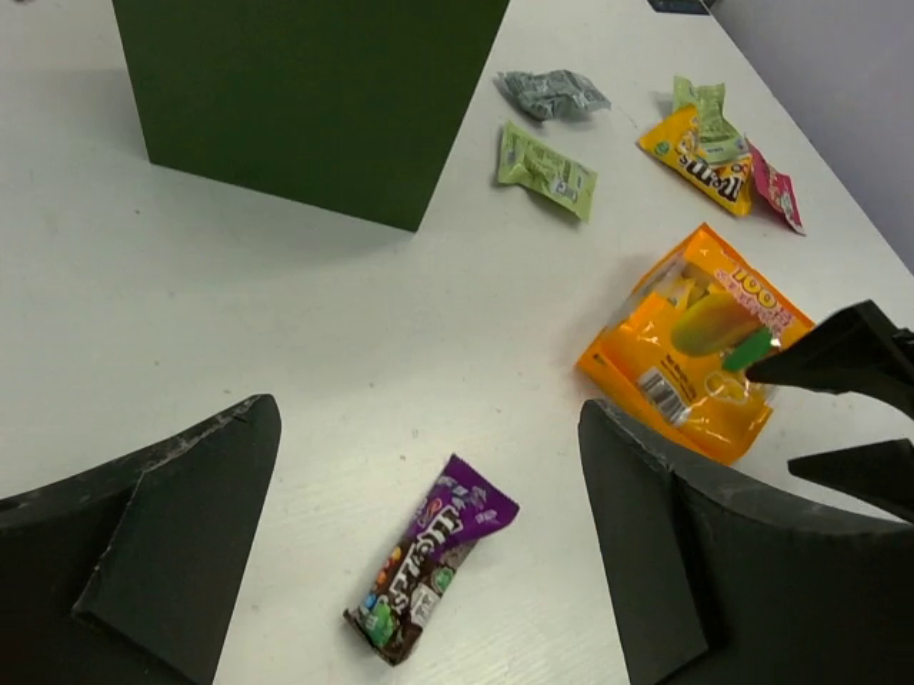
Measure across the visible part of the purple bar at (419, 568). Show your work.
Actual size ≈ 11.6 cm
Edges: (365, 639), (487, 481)
Size in pixels = √((487 − 365)² + (639 − 481)²) = 200 px
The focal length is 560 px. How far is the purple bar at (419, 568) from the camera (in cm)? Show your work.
Depth = focal length × actual size / size in pixels = 560 × 11.6 / 200 = 32.5 cm
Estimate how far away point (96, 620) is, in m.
0.075
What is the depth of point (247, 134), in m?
0.380
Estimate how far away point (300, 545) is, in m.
0.336
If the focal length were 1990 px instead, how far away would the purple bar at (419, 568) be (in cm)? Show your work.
Depth = focal length × actual size / size in pixels = 1990 × 11.6 / 200 = 115.4 cm
